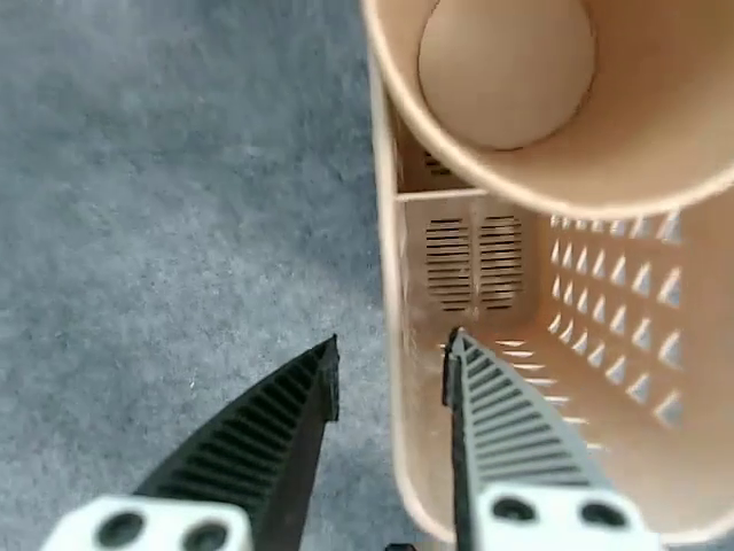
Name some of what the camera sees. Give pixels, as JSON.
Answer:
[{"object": "basket", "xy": [595, 379]}]

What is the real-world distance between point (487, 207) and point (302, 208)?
0.295 feet

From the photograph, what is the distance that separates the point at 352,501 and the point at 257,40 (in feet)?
0.77

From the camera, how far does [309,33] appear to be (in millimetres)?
246

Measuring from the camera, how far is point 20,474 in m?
0.28

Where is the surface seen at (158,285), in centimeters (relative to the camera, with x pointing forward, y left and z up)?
(26.3, 10.4, -0.6)

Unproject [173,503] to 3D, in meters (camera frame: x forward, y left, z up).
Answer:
(0.077, 0.028, -0.034)

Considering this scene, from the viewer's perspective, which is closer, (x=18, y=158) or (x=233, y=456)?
(x=233, y=456)

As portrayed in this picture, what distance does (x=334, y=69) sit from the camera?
0.810 feet

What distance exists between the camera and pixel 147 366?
10.54 inches

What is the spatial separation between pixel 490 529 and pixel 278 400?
5.4 cm

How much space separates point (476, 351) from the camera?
0.12m

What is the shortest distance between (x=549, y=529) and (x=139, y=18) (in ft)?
0.89

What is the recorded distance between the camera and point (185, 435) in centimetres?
27.1

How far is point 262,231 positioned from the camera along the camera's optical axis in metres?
0.26

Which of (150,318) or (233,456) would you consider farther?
(150,318)

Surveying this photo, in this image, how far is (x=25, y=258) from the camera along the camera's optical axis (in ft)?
0.87
